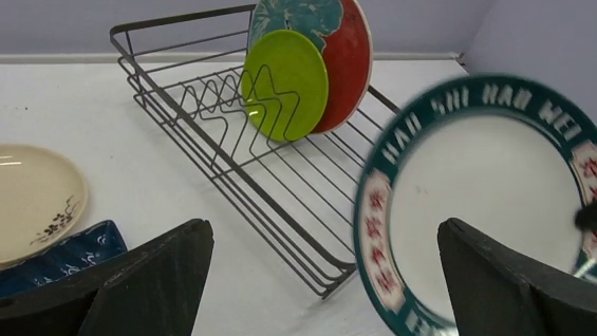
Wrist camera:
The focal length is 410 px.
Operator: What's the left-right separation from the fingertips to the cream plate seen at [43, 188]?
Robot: Left by 30.9 cm
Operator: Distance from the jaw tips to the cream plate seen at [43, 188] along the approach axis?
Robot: 18.5 cm
